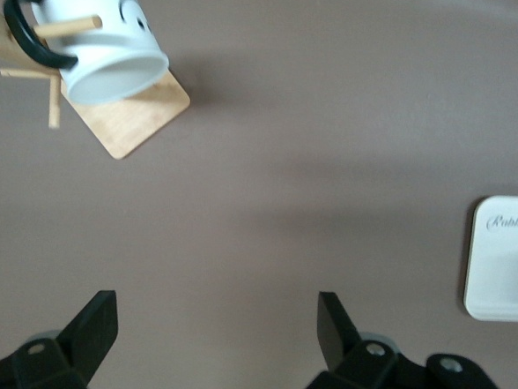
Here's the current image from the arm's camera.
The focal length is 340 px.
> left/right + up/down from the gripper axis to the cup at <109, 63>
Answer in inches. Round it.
In gripper coordinates, pointing the fingers straight at the cup at <109, 63> calls for a shift of 4 inches left and 6 inches up.
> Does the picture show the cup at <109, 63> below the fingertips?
No.
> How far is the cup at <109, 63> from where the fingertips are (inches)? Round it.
Distance from the claw tips to the cup at <109, 63> is estimated at 9 inches.
